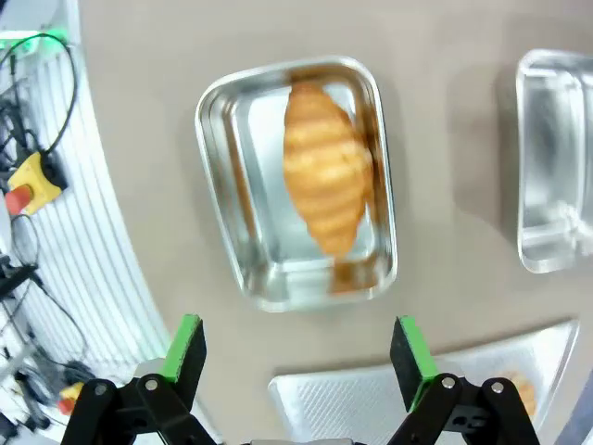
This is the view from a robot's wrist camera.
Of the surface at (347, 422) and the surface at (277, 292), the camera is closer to the surface at (277, 292).
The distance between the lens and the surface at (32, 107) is 0.412 m.
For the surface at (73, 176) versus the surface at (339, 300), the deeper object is the surface at (73, 176).
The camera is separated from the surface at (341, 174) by 0.237 m.
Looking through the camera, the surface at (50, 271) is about 0.534 m away.
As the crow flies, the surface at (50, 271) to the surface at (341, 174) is 0.612 m.
